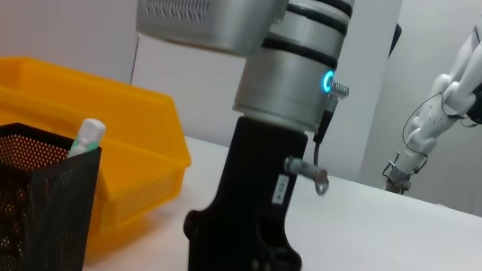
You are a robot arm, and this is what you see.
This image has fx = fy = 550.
To shove the glue toward the middle of the image, which side of it do you press on, right or left? Answer in JSON.
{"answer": "left"}

Is the glue closer to the image's left edge than to its right edge? Answer in JSON.
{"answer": "yes"}

If the pen holder located at (37, 221) were pushed to the right in the image, would it end up nearer the photo's centre? Answer in JSON.
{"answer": "yes"}

